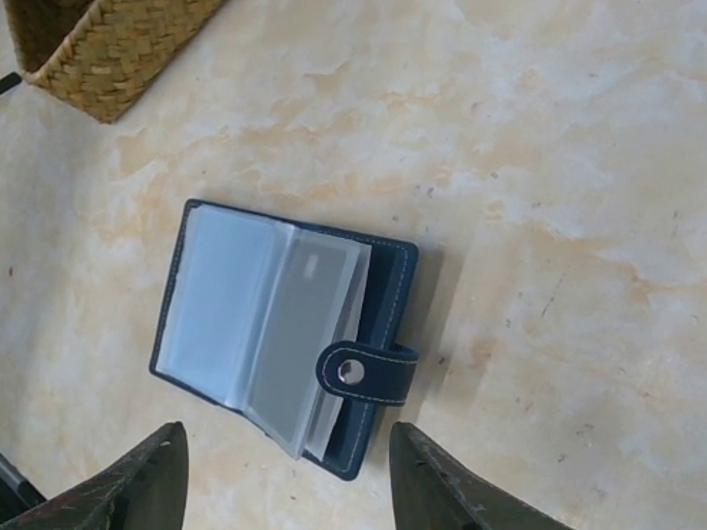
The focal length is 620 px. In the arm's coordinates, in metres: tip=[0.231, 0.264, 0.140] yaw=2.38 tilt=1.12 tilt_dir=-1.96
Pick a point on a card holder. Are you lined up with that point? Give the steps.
Card holder: pixel (365, 365)
Spot straight below the gripper: (481, 430)
Error right in the picture ≈ -0.031 m
Error up in the picture ≈ 0.025 m
Picture right, in the arm's axes = (cos(yaw), sin(yaw)) = (cos(2.38), sin(2.38)) = (-0.724, 0.690)
Picture up, in the arm's axes = (-sin(yaw), cos(yaw)) = (-0.690, -0.724)
Move = error right × picture right + error up × picture up = -0.031 × (-0.724, 0.690) + 0.025 × (-0.690, -0.724) = (0.005, -0.039) m
Target = tip + move = (0.231, 0.264) + (0.005, -0.039) = (0.236, 0.225) m
Distance to move = √(0.005² + (-0.039)²) = 0.039 m
Lined up (within 0.02 m)? 0.039 ≥ 0.02, so no
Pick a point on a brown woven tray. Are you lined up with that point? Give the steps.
Brown woven tray: pixel (96, 46)
Spot straight below the gripper: (481, 430)
Error right in the picture ≈ -0.191 m
Error up in the picture ≈ 0.212 m
Picture right, in the arm's axes = (cos(yaw), sin(yaw)) = (cos(2.38), sin(2.38)) = (-0.724, 0.690)
Picture up, in the arm's axes = (-sin(yaw), cos(yaw)) = (-0.690, -0.724)
Move = error right × picture right + error up × picture up = -0.191 × (-0.724, 0.690) + 0.212 × (-0.690, -0.724) = (-0.008, -0.285) m
Target = tip + move = (0.231, 0.264) + (-0.008, -0.285) = (0.223, -0.021) m
Distance to move = √((-0.008)² + (-0.285)²) = 0.285 m
Lined up (within 0.02 m)? 0.285 ≥ 0.02, so no
